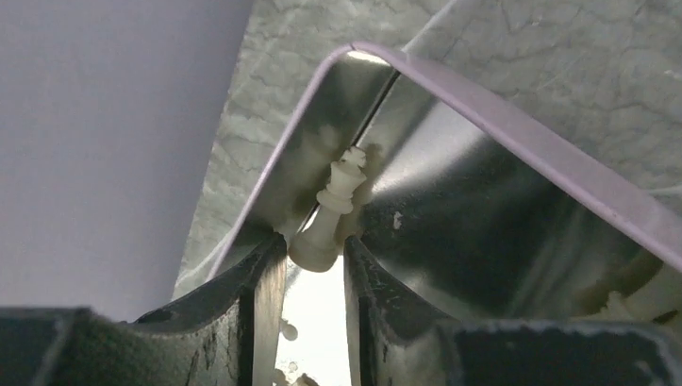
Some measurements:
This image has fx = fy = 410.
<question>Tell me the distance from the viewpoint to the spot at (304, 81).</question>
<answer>6.1 in.</answer>
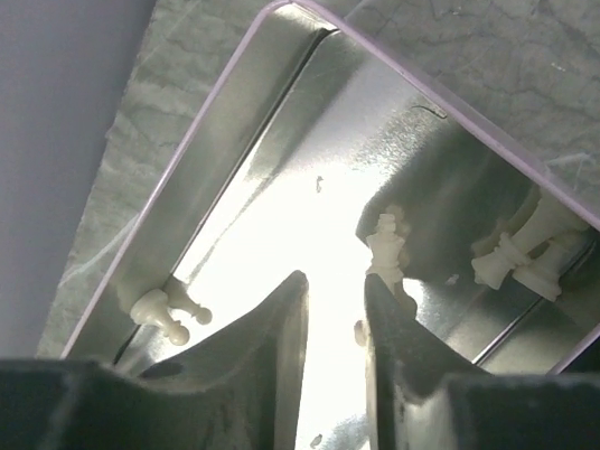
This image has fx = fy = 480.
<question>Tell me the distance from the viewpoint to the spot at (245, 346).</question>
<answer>3.5 in.</answer>
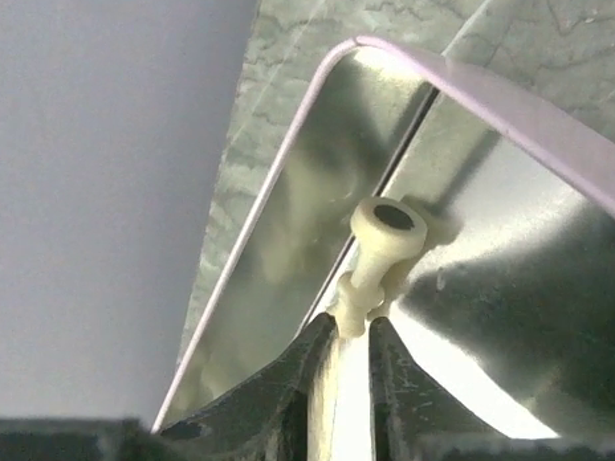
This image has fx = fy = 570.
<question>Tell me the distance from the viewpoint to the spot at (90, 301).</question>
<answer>8.9 in.</answer>
